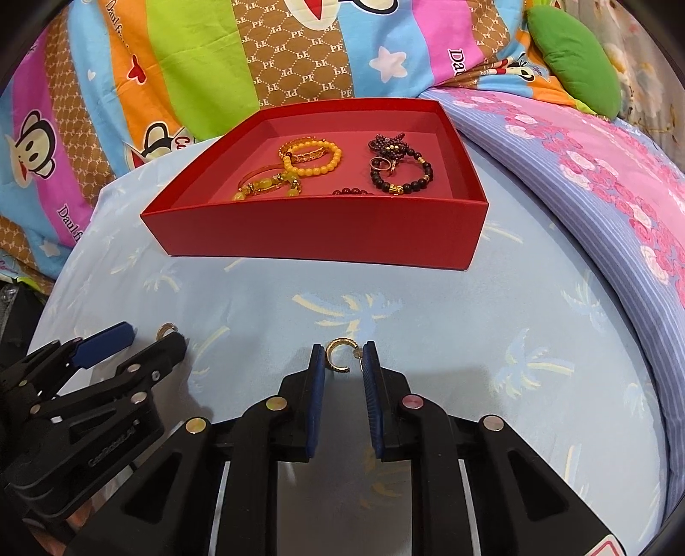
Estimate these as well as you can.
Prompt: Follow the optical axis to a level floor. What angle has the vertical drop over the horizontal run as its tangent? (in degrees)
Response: 50

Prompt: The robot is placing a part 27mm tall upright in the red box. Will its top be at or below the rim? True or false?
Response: True.

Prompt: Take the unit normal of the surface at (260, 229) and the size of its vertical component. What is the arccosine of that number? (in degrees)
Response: 88

